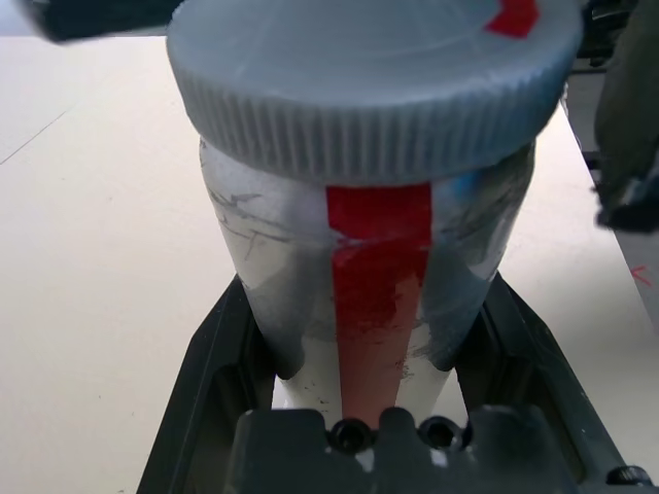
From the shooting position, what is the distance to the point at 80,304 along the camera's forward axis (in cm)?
29.9

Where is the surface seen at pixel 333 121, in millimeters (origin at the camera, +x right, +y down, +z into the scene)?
(0, -14, 45)

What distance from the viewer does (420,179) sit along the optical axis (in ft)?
0.165

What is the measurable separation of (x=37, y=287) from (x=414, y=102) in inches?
14.13

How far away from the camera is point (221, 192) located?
62 mm

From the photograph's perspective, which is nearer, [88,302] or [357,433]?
[357,433]

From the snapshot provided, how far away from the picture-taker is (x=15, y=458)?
0.224 metres

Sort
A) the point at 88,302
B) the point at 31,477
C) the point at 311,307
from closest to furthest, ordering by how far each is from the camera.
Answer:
the point at 311,307
the point at 31,477
the point at 88,302

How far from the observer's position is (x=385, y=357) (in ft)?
0.251

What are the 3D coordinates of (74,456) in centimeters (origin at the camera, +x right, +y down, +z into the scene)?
(-14.2, 11.5, 22.3)

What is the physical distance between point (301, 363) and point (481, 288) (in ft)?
0.127

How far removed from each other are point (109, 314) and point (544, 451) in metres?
0.302

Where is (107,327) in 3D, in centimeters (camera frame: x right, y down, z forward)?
(-15.7, 5.5, 28.4)

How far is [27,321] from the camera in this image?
0.946 ft

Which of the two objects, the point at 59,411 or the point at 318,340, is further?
the point at 59,411

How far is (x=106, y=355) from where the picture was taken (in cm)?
26.8

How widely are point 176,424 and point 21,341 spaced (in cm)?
28.1

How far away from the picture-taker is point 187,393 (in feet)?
0.243

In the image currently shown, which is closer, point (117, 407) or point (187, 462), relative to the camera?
point (187, 462)

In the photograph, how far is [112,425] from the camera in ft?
0.771

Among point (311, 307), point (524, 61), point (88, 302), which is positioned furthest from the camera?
point (88, 302)

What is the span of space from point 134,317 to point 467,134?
295 mm
